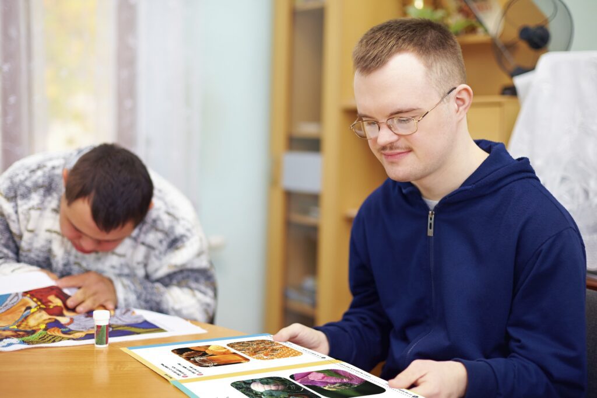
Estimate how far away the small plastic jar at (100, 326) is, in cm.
119.1
